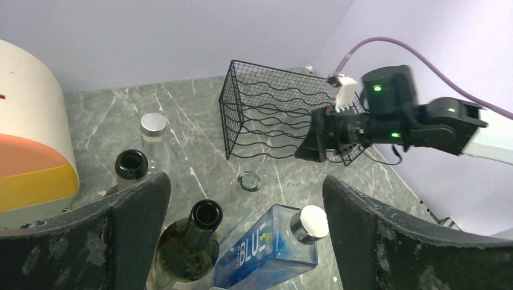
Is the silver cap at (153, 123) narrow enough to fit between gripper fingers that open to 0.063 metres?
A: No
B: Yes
B

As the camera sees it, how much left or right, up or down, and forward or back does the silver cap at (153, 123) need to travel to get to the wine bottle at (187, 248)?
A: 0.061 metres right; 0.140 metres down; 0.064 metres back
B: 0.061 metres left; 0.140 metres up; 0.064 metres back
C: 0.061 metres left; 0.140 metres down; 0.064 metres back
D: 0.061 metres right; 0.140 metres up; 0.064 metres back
A

